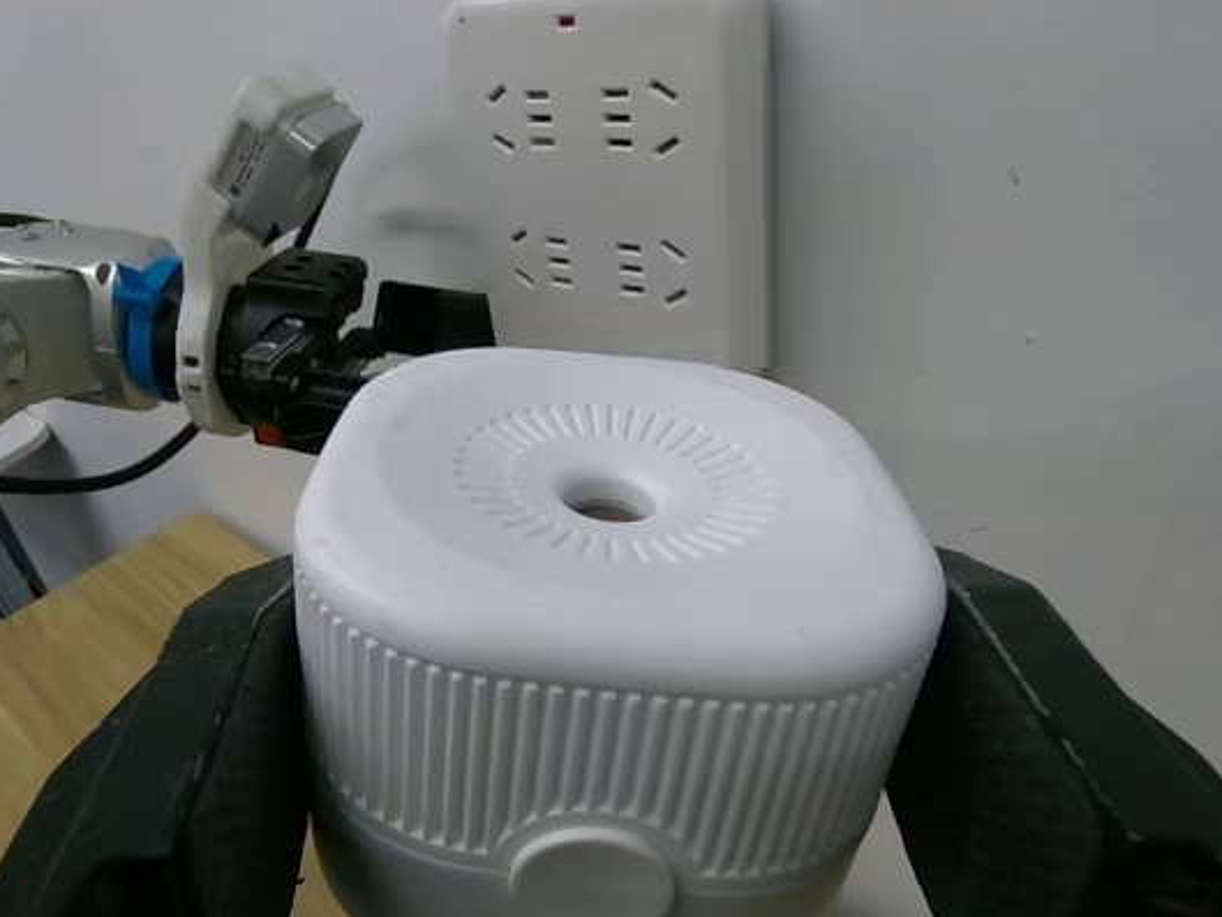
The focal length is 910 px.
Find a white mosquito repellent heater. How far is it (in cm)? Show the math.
Position in the image: (624, 599)
Endpoints: (304, 650), (911, 702)
Apparent span = sqrt((911 - 304)**2 + (702 - 650)**2) = 609 px
True span ~ 4.8 cm
Distance = focal length * true span / apparent span = 910 * 4.8 / 609 = 7.2 cm
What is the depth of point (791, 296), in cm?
25.4
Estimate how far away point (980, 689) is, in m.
0.07
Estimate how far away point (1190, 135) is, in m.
0.17
